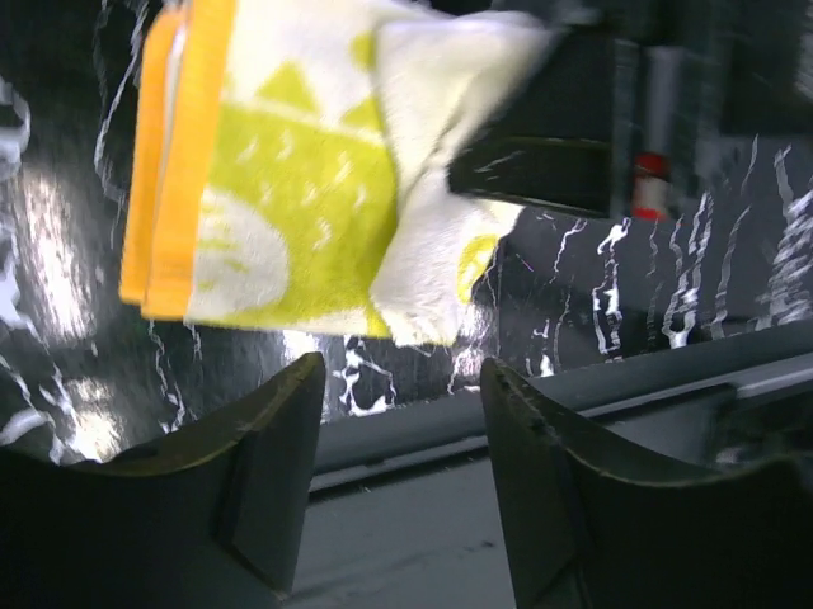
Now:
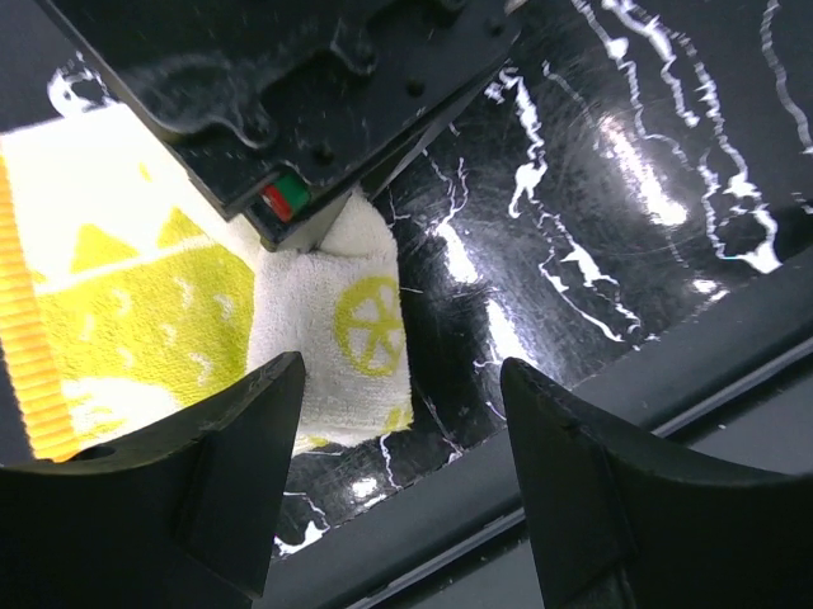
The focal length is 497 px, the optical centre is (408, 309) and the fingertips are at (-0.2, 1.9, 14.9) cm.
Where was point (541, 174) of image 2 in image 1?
[622, 236]
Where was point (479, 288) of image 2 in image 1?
[562, 285]
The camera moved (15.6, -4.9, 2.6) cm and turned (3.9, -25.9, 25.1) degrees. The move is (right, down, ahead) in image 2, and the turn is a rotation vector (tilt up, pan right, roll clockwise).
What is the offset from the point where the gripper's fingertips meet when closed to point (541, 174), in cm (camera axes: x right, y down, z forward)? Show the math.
Match in image 1: (622, 236)
Lens distortion: small
Corrected for the turn = (622, 236) rotated by (-3.9, 25.9, -25.1) degrees = (892, 78)
Disparity in x = 892 - 541 = 351 px
Pixels from centre = 892 - 408 = 484 px
Depth = (focal length * move right - pixels from centre * move ahead) / disparity = (497 * 15.6 - 484 * 2.6) / 351 = (7753.2 - 1258.4) / 351 = 6494.8 / 351 = 18.5 cm
Right of the camera = (x - centre x) * depth / focal length = (541 - 408) * 18.5 / 497 = 5.0 cm
Down from the camera = (y - centre y) * depth / focal length = (174 - 309) * 18.5 / 497 = -5.0 cm
Offset = (right, down, depth) - fingertips = (5.0, -5.0, 18.5) - (-0.2, 1.9, 14.9) = (5.2, -6.9, 3.6) cm
Between the fingers? no
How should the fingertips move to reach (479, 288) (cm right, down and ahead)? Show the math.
Match in image 1: (562, 285)
Lens distortion: small
Corrected for the turn = (562, 285) rotated by (-3.9, 25.9, -25.1) degrees = (834, 177)
Disparity in x = 834 - 479 = 355 px
Pixels from centre = 834 - 408 = 426 px
Depth = (focal length * move right - pixels from centre * move ahead) / disparity = (497 * 15.6 - 426 * 2.6) / 355 = (7753.2 - 1107.6) / 355 = 6645.6 / 355 = 18.7 cm
Right of the camera = (x - centre x) * depth / focal length = (479 - 408) * 18.7 / 497 = 2.7 cm
Down from the camera = (y - centre y) * depth / focal length = (288 - 309) * 18.7 / 497 = -0.8 cm
Offset = (right, down, depth) - fingertips = (2.7, -0.8, 18.7) - (-0.2, 1.9, 14.9) = (2.9, -2.7, 3.8) cm
Between the fingers? no
